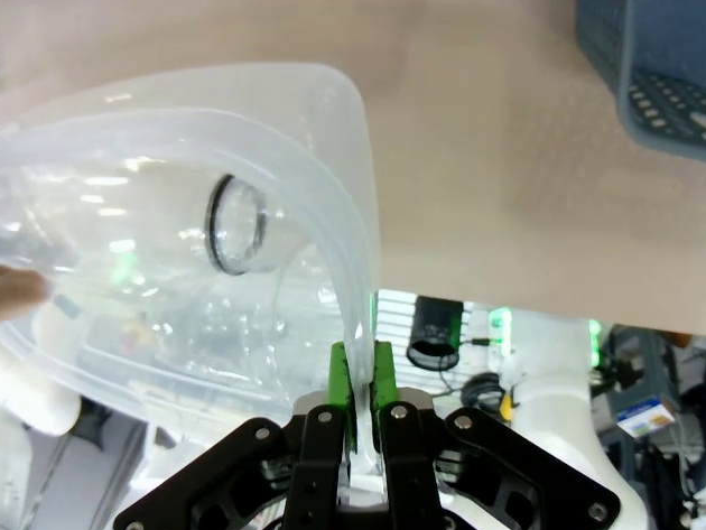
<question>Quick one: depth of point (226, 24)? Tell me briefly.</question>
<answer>From the viewpoint of this photo, point (226, 24) is 273mm away.</answer>
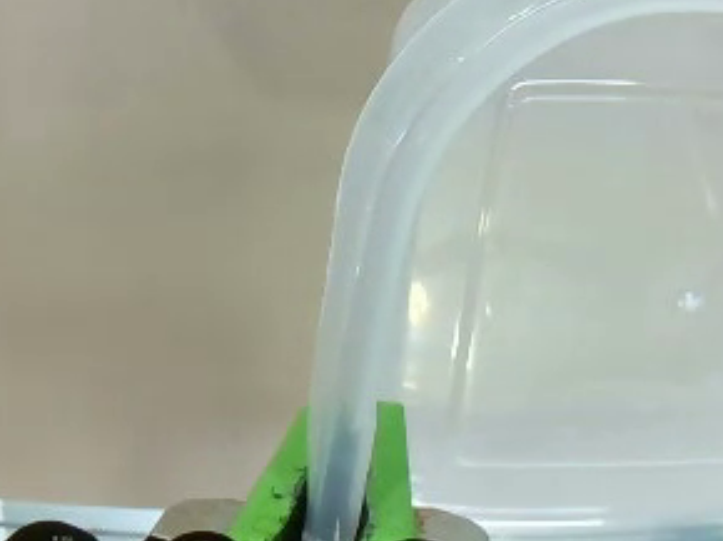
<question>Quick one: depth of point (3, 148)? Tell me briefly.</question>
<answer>From the viewpoint of this photo, point (3, 148) is 338mm away.</answer>
